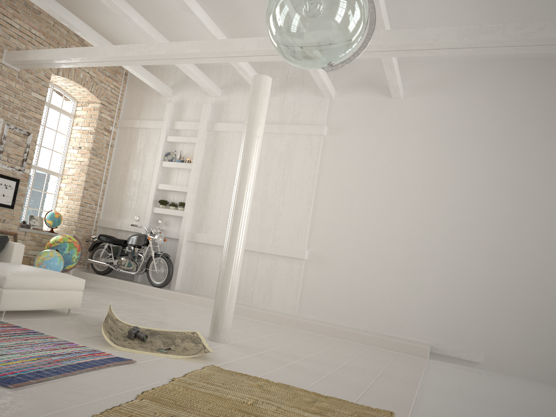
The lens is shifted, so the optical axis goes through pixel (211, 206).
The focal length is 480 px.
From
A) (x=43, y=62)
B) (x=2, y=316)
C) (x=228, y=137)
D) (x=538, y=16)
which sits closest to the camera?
(x=2, y=316)

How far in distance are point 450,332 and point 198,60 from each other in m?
5.48

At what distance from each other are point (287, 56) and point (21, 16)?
23.8 ft

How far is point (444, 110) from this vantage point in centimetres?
790

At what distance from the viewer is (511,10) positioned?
6.38 metres

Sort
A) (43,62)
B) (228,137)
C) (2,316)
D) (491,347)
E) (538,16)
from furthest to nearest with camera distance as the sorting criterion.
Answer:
(228,137), (43,62), (491,347), (538,16), (2,316)

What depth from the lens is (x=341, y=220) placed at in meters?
8.32

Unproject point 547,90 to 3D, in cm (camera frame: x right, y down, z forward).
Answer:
(508, -175, 731)

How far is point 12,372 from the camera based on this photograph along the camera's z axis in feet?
9.79

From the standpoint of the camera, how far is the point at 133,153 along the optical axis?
34.3ft

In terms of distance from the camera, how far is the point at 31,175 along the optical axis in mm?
9619

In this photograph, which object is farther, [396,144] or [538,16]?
[396,144]

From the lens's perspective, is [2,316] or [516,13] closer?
[2,316]

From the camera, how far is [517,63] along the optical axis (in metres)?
7.55

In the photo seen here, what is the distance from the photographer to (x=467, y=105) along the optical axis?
7.76 m

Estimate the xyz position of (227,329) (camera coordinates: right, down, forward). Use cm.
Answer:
(18, 137, 537)

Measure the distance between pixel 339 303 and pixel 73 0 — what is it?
6.80 metres

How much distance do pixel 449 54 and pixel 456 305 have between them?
13.1ft

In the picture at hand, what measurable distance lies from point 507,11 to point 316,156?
11.5ft

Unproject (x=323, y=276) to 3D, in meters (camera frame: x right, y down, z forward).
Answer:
(1.92, 1.20, 8.29)

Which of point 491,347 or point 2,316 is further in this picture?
point 491,347

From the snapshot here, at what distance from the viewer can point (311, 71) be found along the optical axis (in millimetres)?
7735

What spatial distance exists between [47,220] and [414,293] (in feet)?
22.4
